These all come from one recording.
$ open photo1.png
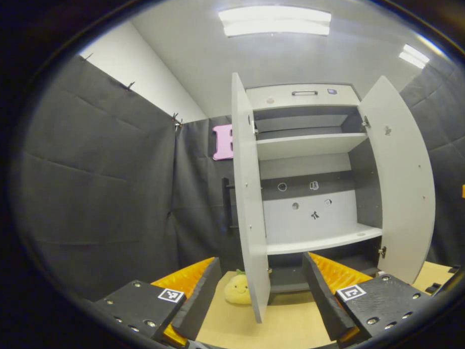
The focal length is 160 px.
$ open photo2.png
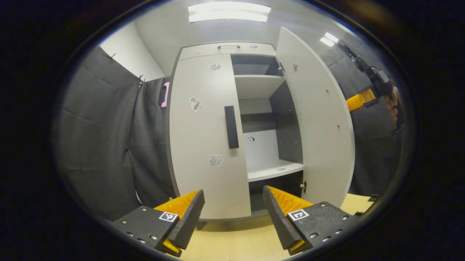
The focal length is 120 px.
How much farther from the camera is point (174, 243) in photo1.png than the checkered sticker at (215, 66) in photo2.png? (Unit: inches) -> 22.4 inches
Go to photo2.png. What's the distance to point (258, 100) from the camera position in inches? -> about 27.7 inches
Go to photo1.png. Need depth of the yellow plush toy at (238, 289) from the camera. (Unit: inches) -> about 20.4 inches
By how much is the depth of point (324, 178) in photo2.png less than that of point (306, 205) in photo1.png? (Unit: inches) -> 19.3 inches
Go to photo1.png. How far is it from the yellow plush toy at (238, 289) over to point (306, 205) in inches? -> about 22.3 inches
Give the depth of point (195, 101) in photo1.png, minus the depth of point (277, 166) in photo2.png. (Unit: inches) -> 80.0 inches
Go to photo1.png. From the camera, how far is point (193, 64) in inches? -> about 65.5 inches
